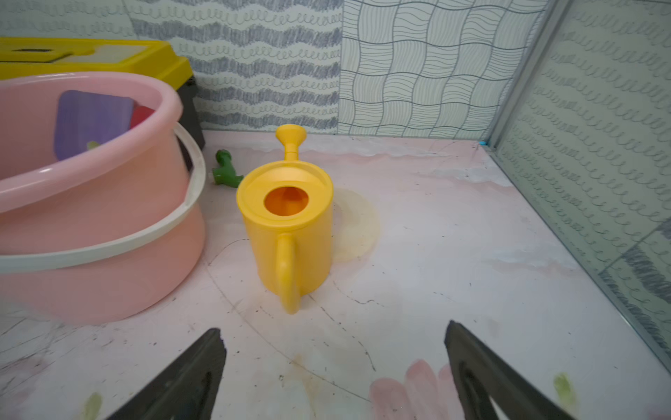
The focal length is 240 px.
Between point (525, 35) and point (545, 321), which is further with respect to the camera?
point (525, 35)

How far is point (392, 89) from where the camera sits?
0.534m

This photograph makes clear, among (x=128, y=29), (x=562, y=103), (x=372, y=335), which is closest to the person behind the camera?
(x=372, y=335)

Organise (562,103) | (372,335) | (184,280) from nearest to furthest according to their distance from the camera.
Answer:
1. (372,335)
2. (184,280)
3. (562,103)

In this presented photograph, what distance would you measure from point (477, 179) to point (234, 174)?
0.460 meters

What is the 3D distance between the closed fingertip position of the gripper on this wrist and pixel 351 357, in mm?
172

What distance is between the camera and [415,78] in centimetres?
51.8

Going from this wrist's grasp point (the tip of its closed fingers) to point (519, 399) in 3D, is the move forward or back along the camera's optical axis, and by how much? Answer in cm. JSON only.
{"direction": "back", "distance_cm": 3.5}

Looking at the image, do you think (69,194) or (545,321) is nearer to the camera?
(69,194)

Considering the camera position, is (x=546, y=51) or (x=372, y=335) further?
(x=546, y=51)

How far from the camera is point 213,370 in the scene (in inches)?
3.43

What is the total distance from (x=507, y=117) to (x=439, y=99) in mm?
169

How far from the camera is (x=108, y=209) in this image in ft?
0.567

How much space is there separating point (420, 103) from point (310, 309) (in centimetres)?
49.7

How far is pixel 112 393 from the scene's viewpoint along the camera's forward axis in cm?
21.2

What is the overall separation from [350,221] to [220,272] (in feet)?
0.634

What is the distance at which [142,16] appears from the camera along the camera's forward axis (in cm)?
45.3

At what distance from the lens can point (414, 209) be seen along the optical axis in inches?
15.52

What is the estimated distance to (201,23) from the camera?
0.458 metres

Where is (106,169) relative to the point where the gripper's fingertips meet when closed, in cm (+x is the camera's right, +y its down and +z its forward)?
(-14.7, -7.2, 5.7)

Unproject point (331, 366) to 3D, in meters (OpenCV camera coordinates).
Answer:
(-0.001, 0.148, 0.232)

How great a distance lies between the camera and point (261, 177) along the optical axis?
0.237 meters

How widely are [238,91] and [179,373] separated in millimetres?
574

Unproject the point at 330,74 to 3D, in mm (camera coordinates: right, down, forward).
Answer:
(-3, -266, 514)

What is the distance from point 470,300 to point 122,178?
0.364 m

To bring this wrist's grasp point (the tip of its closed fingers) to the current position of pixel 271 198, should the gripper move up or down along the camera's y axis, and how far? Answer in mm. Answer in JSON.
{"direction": "up", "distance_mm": 57}

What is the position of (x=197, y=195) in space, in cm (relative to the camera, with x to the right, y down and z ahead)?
(-13.7, -0.9, 24.0)
